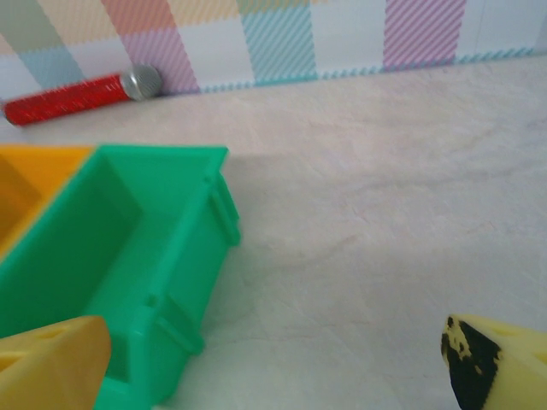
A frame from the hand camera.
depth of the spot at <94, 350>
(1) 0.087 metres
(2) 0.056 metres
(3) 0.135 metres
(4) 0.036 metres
(1)
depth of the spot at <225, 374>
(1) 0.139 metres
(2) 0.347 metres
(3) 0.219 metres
(3)
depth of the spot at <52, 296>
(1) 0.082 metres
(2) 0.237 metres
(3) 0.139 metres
(2)
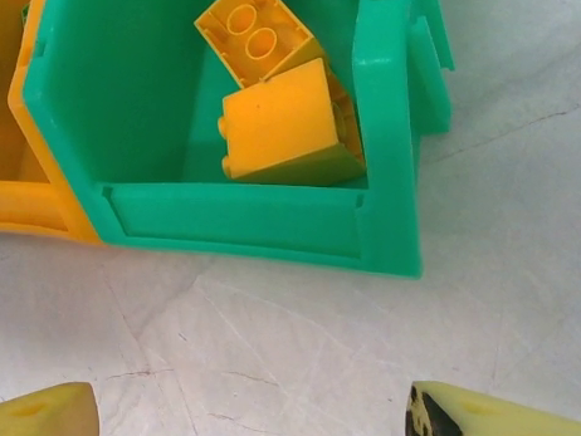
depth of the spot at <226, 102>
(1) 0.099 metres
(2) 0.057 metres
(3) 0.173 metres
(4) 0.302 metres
(3)
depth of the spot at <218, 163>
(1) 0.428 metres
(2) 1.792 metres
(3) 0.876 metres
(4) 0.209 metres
(4)
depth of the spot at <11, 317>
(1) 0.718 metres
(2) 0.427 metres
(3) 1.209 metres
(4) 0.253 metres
(4)
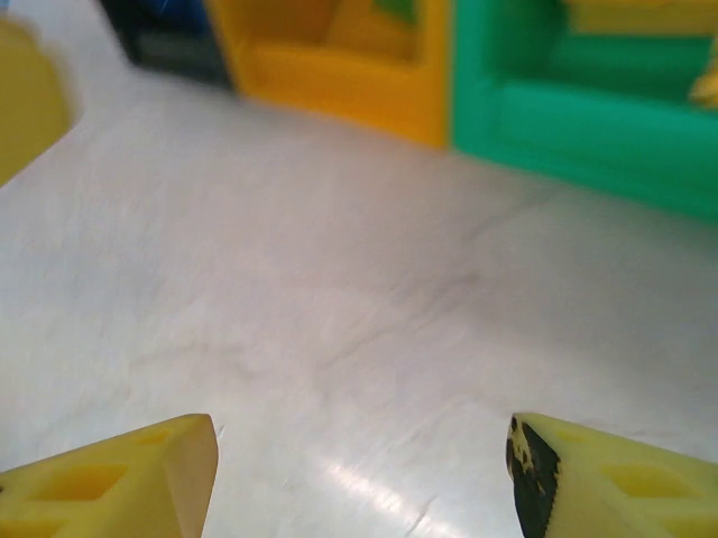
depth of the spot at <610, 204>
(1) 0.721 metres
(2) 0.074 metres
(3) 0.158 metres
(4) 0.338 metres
(3)
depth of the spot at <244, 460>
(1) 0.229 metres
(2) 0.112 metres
(1)
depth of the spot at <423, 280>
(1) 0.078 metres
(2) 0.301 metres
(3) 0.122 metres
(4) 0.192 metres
(4)
